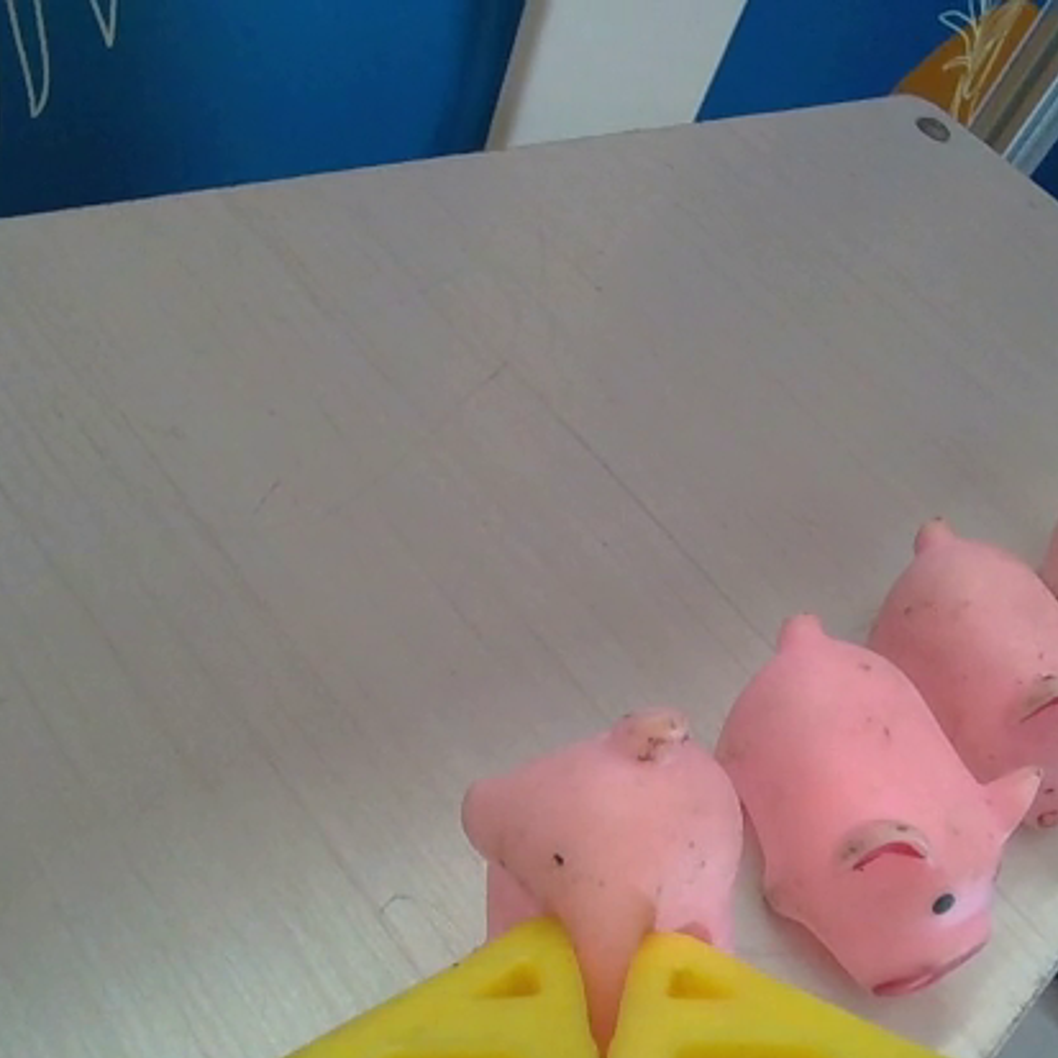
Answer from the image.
Question: How wide must the gripper open to fit around the pink pig at column 879, row 831? Answer in a sentence.
Answer: Measured across, the pink pig at column 879, row 831 comes to 4.1 cm.

